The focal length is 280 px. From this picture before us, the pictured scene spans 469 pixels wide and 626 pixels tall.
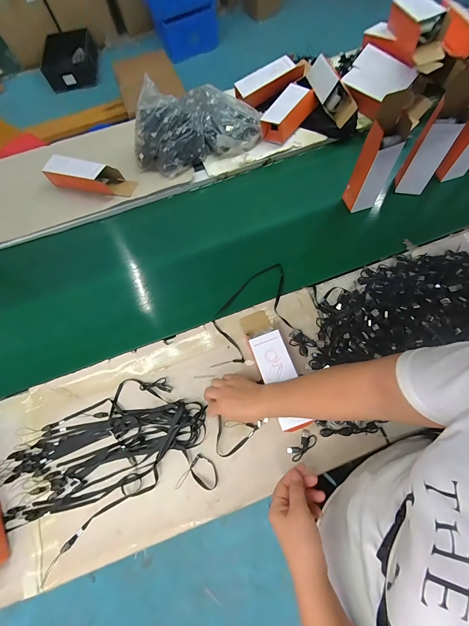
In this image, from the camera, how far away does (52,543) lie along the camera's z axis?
479 mm

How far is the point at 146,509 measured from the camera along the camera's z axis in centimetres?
49.0

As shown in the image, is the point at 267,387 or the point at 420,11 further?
the point at 420,11

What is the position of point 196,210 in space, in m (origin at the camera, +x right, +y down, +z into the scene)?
(-0.101, -0.269, 0.729)

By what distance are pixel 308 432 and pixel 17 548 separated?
558 mm

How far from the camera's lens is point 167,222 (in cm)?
70.9

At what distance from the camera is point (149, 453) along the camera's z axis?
1.730 ft

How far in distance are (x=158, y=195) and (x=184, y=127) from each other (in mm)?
181

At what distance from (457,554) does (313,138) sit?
3.025ft

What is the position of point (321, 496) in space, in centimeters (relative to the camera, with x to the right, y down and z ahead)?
(12.2, 25.6, 38.7)

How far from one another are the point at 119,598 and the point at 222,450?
101.5 centimetres

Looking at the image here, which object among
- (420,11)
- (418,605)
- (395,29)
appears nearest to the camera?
(418,605)

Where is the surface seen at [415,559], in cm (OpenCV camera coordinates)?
(13.3, 18.1, 20.3)

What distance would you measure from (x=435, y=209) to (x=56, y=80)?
268.1cm

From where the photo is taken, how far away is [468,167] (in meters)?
0.70

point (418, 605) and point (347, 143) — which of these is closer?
point (418, 605)

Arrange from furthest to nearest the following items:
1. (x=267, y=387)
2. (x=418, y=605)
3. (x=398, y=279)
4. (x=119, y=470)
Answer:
(x=398, y=279)
(x=119, y=470)
(x=267, y=387)
(x=418, y=605)

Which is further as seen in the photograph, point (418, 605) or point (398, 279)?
point (398, 279)

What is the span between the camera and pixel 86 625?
989 millimetres

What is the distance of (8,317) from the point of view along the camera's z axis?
2.999 feet

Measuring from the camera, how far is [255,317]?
61.2 centimetres

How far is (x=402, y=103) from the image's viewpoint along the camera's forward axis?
0.74 meters

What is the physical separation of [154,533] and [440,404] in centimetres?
49.6
